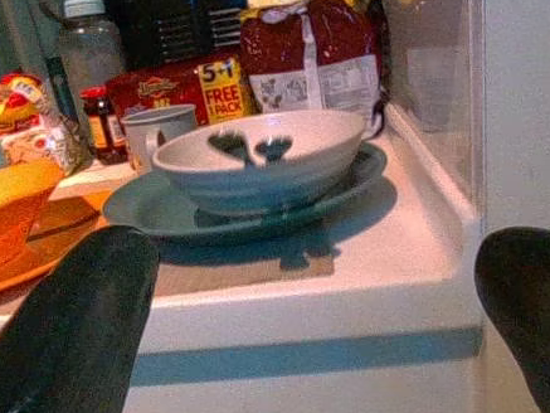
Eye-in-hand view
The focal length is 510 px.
1. Along the viewing direction, how far away is the spot at pixel [520, 38]? Use a full sentence.
The spot at pixel [520, 38] is at a depth of 209 millimetres.
2. Quick one: depth of the spot at pixel [275, 365]? Use a full sentence.
Seen from the camera, the spot at pixel [275, 365] lies at a depth of 311 millimetres.
3. which one is more distant the spot at pixel [123, 79] or the spot at pixel [230, 399]
Use a full sentence.
Of the spot at pixel [123, 79] and the spot at pixel [230, 399], the one with the larger depth is the spot at pixel [123, 79].
